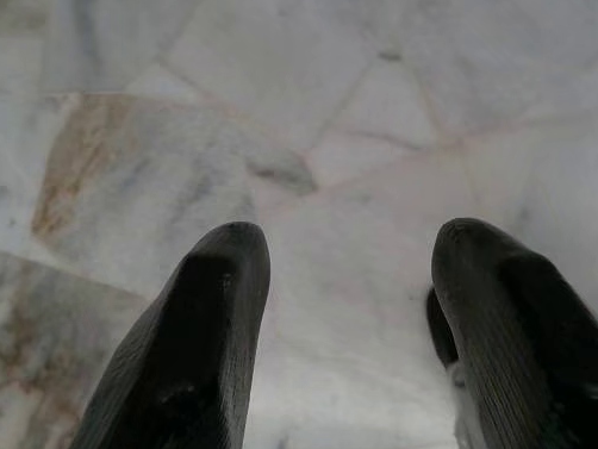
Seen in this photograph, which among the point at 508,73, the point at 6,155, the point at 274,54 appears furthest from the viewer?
the point at 6,155

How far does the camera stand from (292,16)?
2.616 feet

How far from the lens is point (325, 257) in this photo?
72.5 cm

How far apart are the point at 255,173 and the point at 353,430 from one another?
40.7 cm

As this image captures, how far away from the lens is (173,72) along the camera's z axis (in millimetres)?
840

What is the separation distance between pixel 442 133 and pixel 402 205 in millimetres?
120

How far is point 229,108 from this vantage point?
801mm

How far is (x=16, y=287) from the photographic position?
2.907 ft

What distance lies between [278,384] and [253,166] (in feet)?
1.097

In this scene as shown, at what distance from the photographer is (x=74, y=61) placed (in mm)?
890

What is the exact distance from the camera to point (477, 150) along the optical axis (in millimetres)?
680

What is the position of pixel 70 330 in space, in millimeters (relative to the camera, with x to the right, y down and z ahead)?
(-389, 181, 849)

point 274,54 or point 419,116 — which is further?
point 274,54

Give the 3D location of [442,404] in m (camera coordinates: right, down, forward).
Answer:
(0.198, 0.248, 0.669)

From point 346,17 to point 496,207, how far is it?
38.4 centimetres

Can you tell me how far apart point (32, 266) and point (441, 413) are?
72.6cm

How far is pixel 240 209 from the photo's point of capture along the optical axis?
0.770 m

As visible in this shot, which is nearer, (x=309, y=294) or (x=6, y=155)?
(x=309, y=294)

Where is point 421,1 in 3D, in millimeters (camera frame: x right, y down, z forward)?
(192, -349, 738)

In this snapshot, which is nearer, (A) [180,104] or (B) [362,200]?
(B) [362,200]

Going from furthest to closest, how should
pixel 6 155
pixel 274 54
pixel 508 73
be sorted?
pixel 6 155 > pixel 274 54 > pixel 508 73

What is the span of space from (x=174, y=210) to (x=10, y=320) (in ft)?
1.221

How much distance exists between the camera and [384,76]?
2.394 ft
